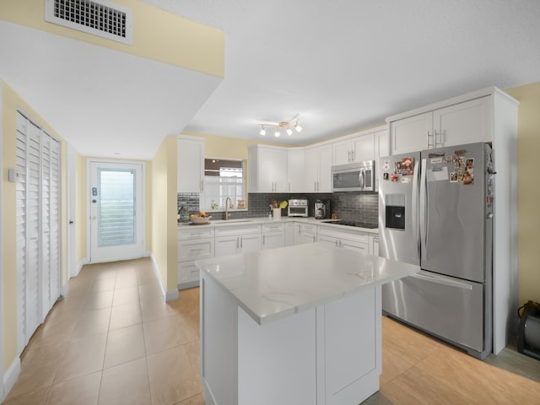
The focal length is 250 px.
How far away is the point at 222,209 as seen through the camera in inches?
182

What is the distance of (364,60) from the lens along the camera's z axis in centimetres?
199

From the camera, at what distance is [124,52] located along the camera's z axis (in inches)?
54.6

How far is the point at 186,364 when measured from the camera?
205 cm

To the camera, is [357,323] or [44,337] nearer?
[357,323]

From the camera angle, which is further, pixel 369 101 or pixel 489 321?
pixel 369 101

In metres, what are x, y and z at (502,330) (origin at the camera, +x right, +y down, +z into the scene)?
(2.06, 1.13, 2.22)

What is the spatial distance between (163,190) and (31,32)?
7.93 ft

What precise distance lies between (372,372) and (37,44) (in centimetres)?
273

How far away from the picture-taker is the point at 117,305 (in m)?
3.10

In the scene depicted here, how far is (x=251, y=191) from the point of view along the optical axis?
15.5 feet

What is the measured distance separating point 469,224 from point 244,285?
6.69 feet

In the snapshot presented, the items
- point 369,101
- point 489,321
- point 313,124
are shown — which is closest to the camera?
point 489,321

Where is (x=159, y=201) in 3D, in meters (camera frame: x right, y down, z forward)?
(-1.75, -0.02, 3.97)

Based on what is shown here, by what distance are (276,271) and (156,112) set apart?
185 centimetres

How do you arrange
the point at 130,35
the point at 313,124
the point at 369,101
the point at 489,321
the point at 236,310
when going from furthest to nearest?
the point at 313,124, the point at 369,101, the point at 489,321, the point at 130,35, the point at 236,310

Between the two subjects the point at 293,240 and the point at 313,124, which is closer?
the point at 313,124

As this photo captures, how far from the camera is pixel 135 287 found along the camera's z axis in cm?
373

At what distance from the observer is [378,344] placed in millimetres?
1689

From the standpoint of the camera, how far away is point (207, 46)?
63.8 inches

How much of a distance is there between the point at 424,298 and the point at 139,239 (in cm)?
511

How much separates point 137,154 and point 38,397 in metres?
3.72

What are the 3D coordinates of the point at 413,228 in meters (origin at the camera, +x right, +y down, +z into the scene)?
(1.40, 0.25, 2.47)
